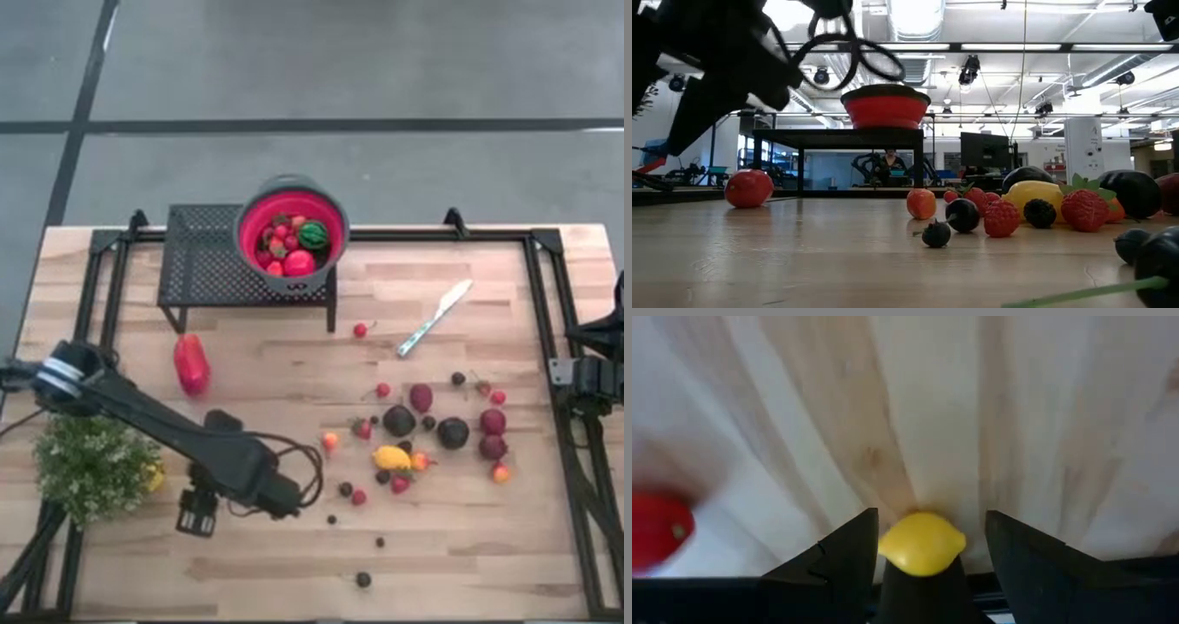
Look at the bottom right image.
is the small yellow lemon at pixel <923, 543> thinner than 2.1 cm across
no
